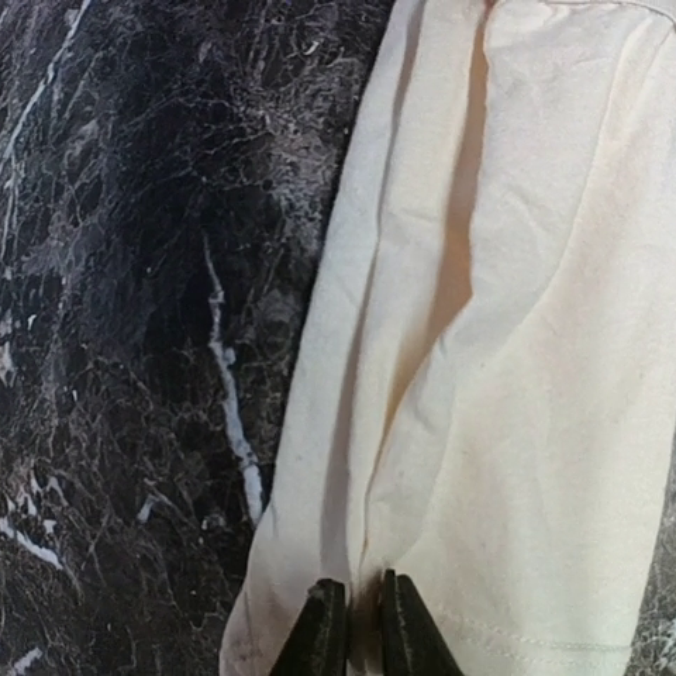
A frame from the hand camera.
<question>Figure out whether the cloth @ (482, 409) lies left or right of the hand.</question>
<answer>right</answer>
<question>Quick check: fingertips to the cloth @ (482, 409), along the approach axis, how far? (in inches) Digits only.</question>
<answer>1.2</answer>
